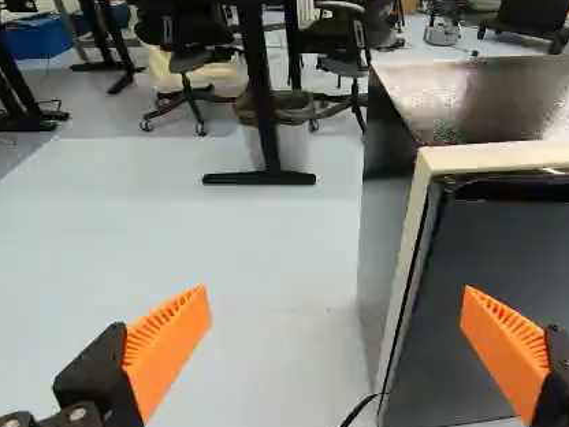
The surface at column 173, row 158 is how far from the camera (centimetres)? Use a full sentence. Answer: The estimated depth of the surface at column 173, row 158 from the camera is 199.4 centimetres.
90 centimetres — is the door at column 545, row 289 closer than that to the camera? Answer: yes
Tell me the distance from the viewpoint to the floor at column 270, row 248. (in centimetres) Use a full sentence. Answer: Relative to the camera, the floor at column 270, row 248 sits at a depth of 135.2 centimetres.
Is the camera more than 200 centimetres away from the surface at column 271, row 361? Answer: no
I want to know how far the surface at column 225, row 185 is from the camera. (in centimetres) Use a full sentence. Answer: In camera coordinates, the surface at column 225, row 185 has a depth of 172.7 centimetres.
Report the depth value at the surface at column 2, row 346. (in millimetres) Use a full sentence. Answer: From where the picture was taken, the surface at column 2, row 346 is about 1191 millimetres away.
